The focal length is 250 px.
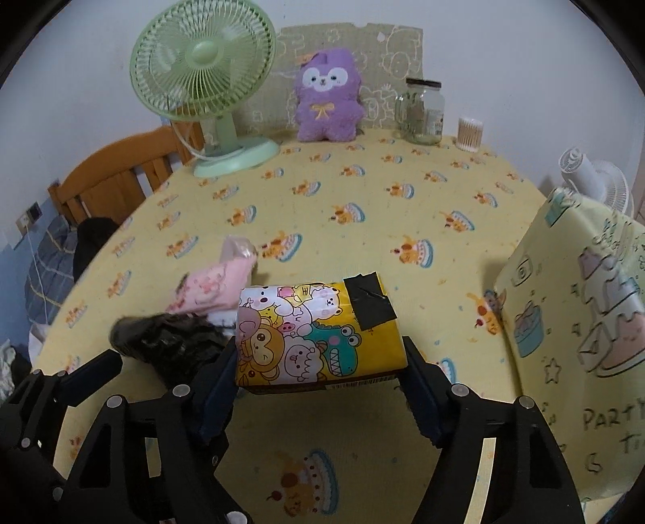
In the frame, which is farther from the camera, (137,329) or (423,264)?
(423,264)

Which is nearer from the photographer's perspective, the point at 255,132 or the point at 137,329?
the point at 137,329

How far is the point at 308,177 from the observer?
1.043 feet

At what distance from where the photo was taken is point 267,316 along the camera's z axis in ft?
0.36

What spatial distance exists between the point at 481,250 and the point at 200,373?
0.762 feet

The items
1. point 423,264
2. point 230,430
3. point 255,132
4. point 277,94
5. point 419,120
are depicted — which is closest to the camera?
point 230,430

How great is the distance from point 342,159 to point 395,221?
0.18 meters

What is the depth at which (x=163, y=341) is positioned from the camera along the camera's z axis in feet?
0.38

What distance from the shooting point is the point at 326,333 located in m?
0.10

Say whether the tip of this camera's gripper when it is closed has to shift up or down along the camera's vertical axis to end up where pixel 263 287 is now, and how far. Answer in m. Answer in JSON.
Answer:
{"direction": "up", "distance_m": 0.031}

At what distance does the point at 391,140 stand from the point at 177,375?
50.8cm

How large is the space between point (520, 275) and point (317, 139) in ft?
1.45

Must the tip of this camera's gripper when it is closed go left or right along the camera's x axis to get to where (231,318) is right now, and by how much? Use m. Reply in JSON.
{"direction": "left", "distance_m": 0.056}

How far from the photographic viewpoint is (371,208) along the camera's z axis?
250mm

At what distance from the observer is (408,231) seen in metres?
0.22

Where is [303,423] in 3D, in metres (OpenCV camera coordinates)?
(-0.009, 0.078, 0.115)

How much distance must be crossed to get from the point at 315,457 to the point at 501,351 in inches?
5.18

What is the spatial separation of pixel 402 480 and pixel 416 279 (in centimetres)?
13.8

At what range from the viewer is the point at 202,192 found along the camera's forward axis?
0.33 meters

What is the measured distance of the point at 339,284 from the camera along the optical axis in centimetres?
11.9

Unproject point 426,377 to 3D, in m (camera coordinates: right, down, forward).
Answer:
(0.039, 0.037, 0.080)

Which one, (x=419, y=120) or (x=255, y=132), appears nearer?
(x=419, y=120)

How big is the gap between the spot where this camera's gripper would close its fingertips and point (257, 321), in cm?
3.9

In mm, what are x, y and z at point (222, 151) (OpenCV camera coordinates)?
(-181, -232, 394)

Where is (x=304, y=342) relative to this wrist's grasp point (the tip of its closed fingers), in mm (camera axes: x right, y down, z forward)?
(-8, -9, -28)

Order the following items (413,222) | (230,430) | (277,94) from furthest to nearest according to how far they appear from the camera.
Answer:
1. (277,94)
2. (413,222)
3. (230,430)

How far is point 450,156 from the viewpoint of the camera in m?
0.37
